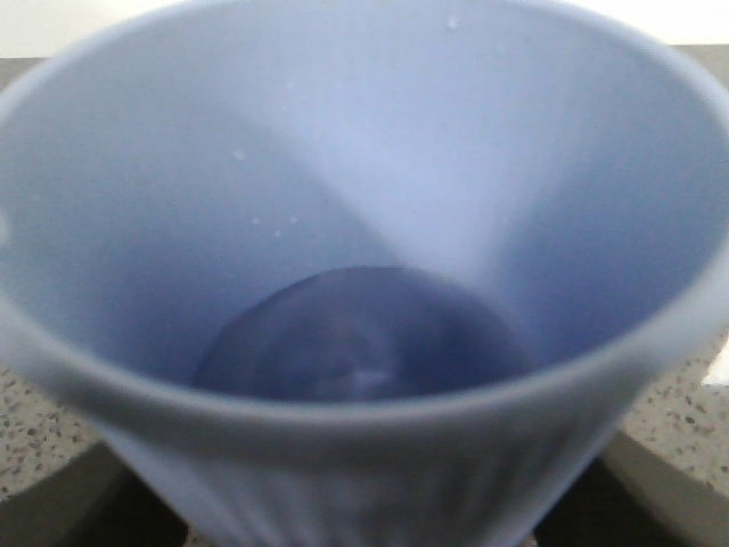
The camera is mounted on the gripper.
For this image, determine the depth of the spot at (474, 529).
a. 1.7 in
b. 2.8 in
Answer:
b.
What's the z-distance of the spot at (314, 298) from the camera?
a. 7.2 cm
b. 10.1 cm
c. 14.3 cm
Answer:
c.
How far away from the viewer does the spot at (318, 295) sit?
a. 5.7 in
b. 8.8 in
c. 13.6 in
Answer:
a.
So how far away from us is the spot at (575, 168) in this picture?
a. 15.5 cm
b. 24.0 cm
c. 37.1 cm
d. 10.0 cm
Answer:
d.
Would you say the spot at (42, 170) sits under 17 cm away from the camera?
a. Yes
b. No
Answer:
a.
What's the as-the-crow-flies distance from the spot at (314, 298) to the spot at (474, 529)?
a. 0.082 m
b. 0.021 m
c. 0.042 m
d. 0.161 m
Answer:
a.
